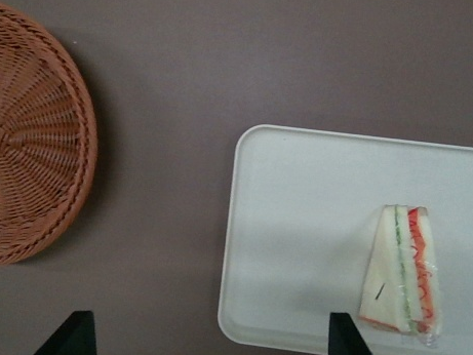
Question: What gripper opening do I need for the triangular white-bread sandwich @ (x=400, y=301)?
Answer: The triangular white-bread sandwich @ (x=400, y=301): about 7.3 centimeters.

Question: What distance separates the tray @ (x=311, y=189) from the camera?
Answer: Around 46.6 centimeters.

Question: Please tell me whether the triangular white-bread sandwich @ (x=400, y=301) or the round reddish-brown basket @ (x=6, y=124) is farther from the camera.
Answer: I think the round reddish-brown basket.

